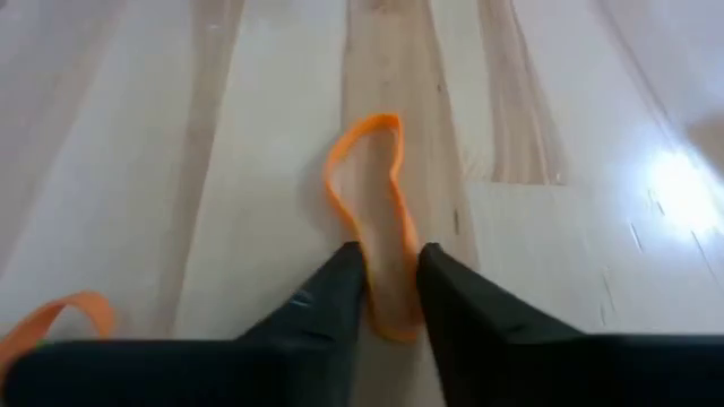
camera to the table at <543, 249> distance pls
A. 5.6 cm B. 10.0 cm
B. 10.0 cm
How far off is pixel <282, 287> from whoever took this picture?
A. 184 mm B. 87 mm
B. 87 mm
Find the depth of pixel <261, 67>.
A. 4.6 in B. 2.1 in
A. 4.6 in
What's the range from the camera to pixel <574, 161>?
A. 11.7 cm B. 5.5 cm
A. 11.7 cm
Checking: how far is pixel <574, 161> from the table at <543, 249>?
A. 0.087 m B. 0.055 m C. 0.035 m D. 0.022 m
C. 0.035 m
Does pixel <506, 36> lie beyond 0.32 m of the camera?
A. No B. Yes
A. No
